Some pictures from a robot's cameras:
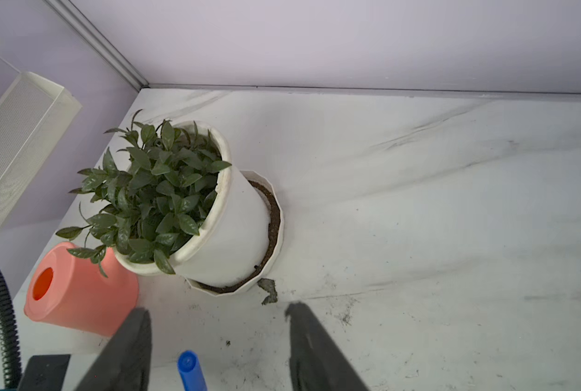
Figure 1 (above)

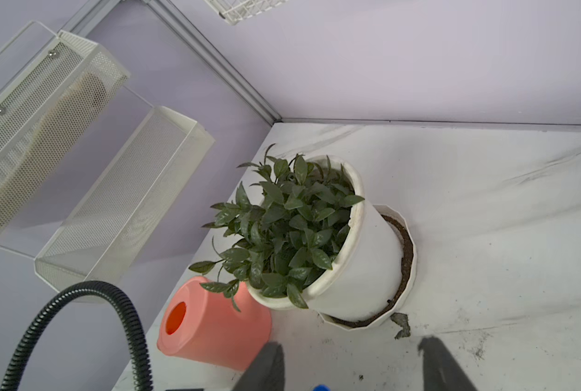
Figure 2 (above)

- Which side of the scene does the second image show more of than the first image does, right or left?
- Left
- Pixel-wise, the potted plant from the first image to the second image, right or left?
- Right
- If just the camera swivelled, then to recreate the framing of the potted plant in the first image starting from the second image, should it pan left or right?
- Right
